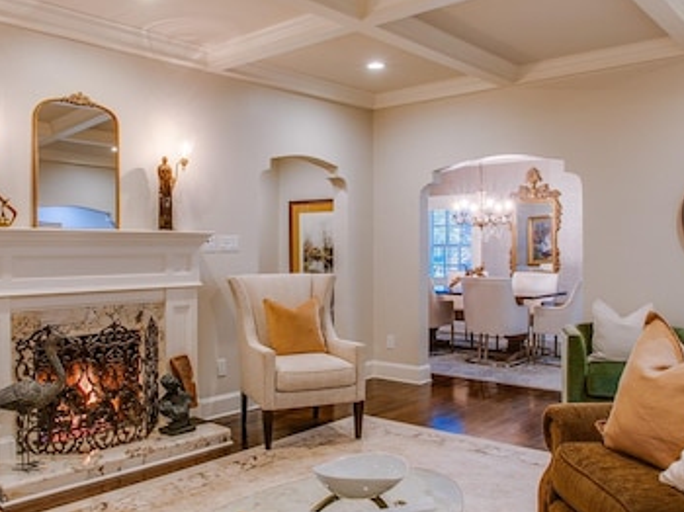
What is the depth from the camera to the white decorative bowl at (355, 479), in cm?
219.9
